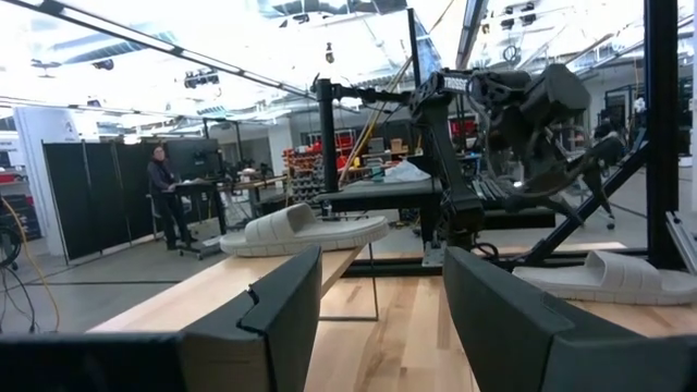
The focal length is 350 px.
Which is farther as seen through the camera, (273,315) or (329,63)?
(329,63)

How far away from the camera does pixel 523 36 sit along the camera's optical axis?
4.686 m

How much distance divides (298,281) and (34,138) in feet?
18.584

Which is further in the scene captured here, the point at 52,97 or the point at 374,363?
the point at 52,97

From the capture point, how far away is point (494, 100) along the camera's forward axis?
1.842ft

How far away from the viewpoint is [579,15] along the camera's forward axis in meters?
4.538

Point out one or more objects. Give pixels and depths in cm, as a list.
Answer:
- person (164, 197): 455.6 cm

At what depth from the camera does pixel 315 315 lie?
9.4 centimetres

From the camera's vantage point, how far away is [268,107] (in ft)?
17.512

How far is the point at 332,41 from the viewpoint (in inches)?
192.52

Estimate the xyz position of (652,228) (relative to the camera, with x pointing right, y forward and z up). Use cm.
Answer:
(60.3, 69.7, -5.7)

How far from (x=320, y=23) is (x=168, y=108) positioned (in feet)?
8.485

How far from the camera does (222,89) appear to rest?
525.7cm

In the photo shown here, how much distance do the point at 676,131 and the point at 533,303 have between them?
815 millimetres

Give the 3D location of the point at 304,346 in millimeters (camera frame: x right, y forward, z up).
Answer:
(-11, 83, -35)

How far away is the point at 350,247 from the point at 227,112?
5341 millimetres

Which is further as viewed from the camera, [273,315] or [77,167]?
[77,167]

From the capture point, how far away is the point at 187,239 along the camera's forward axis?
4438 mm
